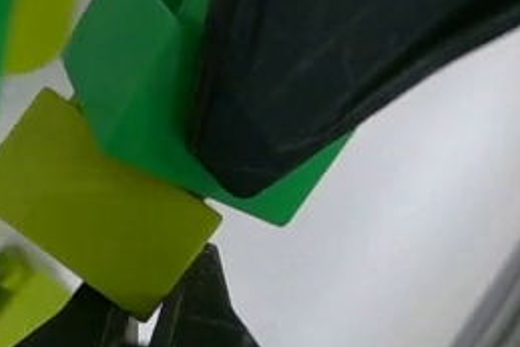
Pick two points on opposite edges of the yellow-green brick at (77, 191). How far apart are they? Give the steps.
Actual size ≈ 3.2 cm
Edge pixels: (7, 139), (184, 271)
Size in pixels = √((184 - 7)² + (271 - 139)²) = 221 px
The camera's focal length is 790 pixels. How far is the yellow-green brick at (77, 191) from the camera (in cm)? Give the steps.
Distance from the camera = focal length × actual size / size in pixels = 790 × 3.2 / 221 = 11.4 cm
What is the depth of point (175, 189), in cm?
11.2
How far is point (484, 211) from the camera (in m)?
0.358
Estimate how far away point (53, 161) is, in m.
0.113
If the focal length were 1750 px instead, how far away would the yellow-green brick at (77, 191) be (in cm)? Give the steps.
Distance from the camera = focal length × actual size / size in pixels = 1750 × 3.2 / 221 = 25.3 cm
